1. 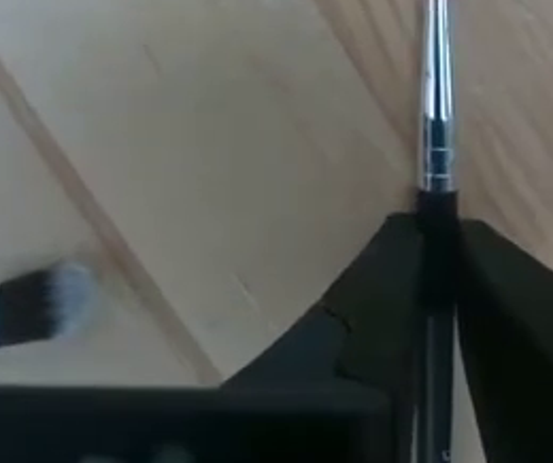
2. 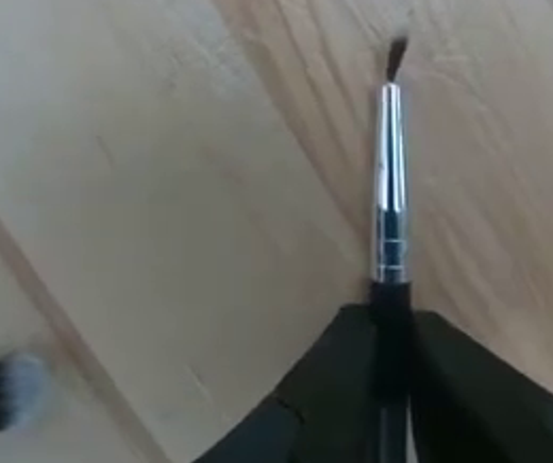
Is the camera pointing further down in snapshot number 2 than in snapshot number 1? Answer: no
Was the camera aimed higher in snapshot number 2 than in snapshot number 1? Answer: yes
